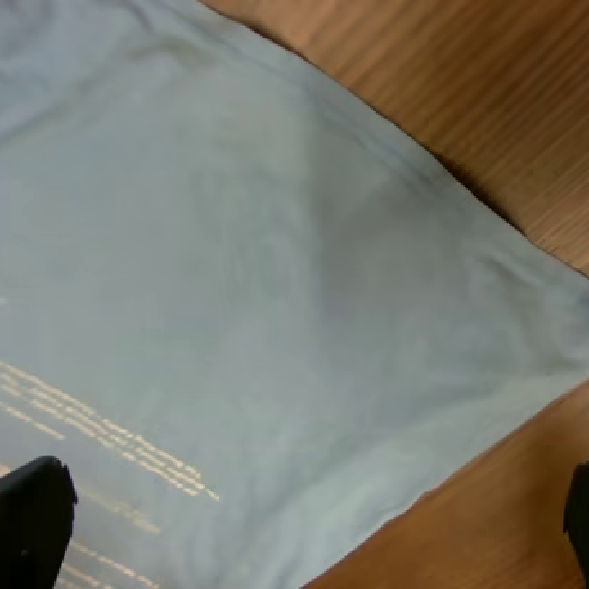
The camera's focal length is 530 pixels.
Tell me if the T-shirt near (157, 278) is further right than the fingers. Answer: No
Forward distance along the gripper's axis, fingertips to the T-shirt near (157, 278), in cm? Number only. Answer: 19.0
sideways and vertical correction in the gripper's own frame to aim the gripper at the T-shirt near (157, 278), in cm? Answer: 8.8 left, then 4.1 down
